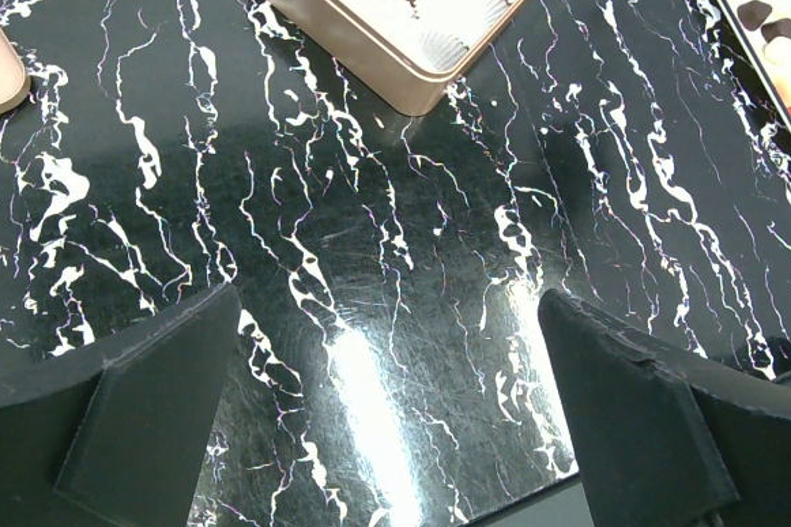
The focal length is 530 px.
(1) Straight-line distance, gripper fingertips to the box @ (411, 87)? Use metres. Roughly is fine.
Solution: 0.26 m
